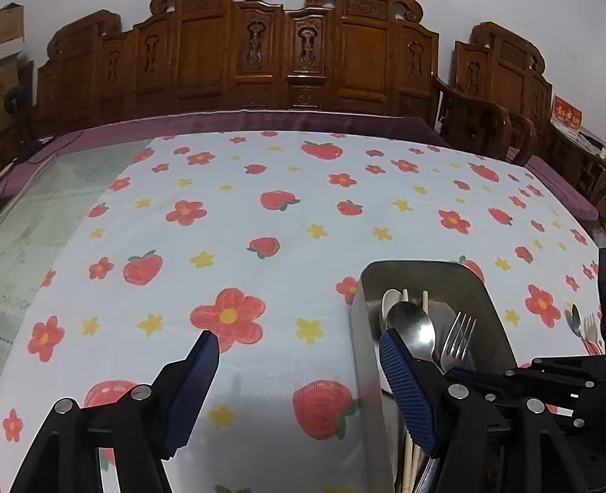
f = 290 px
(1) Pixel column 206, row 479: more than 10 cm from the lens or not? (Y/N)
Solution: Y.
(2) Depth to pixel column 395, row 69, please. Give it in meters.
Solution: 1.054 m.
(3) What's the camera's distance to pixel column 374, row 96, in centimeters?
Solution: 111.4 cm.
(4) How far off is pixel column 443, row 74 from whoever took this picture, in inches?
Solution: 43.3 in.
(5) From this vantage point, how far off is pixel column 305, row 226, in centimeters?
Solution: 35.6 cm.
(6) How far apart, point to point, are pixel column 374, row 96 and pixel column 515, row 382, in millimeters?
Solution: 1240 mm.
